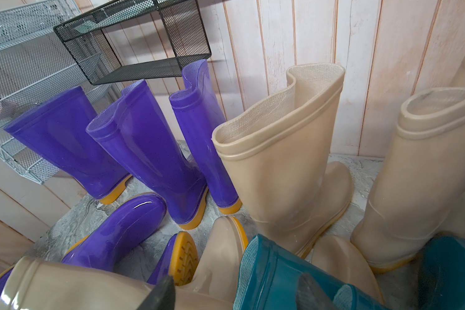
| the purple boot at (194, 102) lateral offset from jaws | Left by 62 millimetres |
| Wrist image vertical direction from the gripper axis for the purple boot at (194, 102) | Up |
| remaining fingertip advance to the purple boot at (194, 102) | 232 millimetres |
